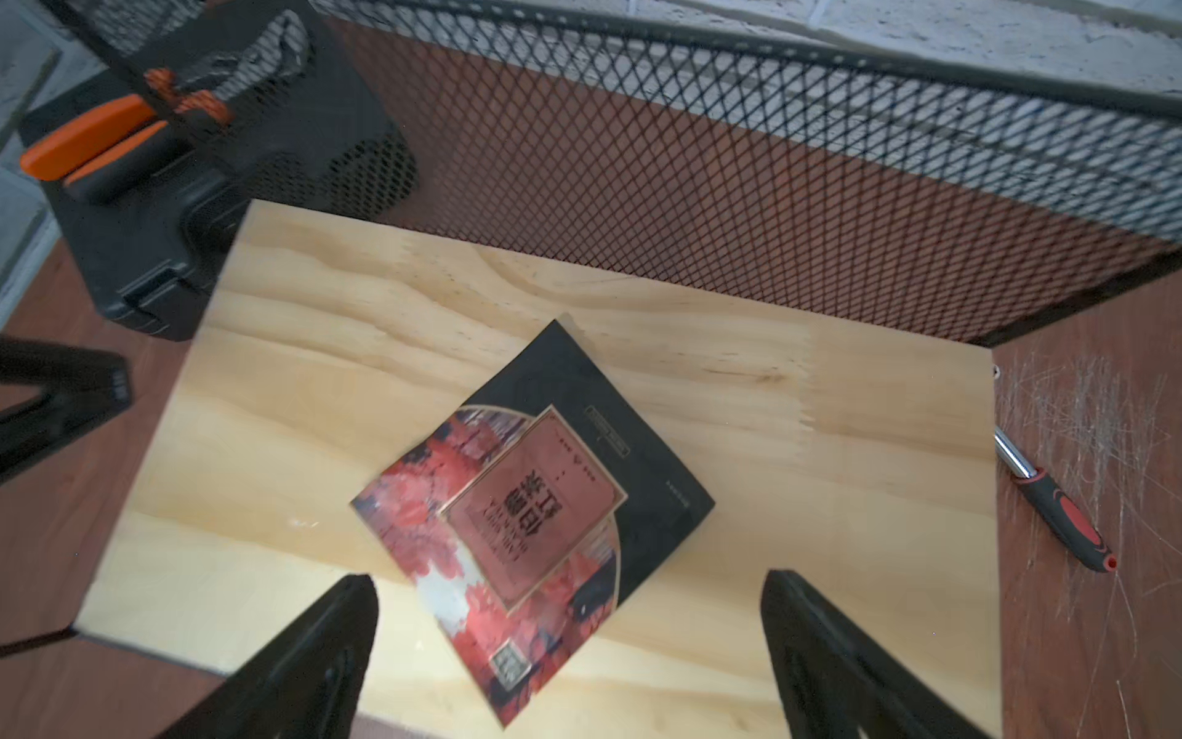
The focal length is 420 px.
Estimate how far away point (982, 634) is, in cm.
12.6
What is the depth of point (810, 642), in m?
0.071
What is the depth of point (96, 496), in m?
0.301
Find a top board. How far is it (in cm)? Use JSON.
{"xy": [767, 416], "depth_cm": 14.3}
